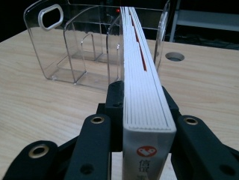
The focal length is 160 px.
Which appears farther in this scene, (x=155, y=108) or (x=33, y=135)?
(x=33, y=135)

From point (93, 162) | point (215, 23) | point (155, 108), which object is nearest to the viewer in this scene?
point (93, 162)

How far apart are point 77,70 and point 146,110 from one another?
29.1cm

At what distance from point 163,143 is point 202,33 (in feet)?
7.349

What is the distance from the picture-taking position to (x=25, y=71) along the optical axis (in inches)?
15.78

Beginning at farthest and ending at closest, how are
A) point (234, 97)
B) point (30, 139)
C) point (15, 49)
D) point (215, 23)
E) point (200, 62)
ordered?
point (215, 23) > point (15, 49) > point (200, 62) > point (234, 97) > point (30, 139)

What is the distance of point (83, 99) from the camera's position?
31.8 centimetres

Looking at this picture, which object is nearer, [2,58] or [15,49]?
[2,58]

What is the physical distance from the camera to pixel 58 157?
62 mm

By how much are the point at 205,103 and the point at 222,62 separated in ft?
0.571

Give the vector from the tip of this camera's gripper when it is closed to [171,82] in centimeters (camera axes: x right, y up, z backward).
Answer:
(10.1, 2.2, -23.4)

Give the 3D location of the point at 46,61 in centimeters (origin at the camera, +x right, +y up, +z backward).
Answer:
(-15.9, 6.3, -35.6)

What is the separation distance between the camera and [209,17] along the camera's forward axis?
1571 mm

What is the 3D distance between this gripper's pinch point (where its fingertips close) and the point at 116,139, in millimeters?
37

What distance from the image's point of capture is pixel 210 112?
28.1 cm

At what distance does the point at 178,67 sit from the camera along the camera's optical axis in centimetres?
38.8

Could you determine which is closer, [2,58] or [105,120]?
[105,120]

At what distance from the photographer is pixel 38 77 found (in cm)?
37.9

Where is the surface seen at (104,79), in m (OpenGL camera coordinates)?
(-0.034, 0.024, -0.361)

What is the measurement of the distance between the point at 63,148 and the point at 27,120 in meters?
0.259

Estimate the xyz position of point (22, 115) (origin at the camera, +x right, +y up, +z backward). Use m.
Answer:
(-0.174, -0.046, -0.292)

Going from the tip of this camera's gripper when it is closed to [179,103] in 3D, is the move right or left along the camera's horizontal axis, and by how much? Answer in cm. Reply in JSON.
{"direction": "right", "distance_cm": 10.2}

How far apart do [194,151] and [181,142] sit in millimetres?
11

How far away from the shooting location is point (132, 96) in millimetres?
77

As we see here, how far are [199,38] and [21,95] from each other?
2.124 metres

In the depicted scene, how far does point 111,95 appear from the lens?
8.8 centimetres

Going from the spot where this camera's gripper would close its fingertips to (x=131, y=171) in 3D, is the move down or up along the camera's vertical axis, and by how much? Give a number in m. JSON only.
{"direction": "down", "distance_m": 0.033}
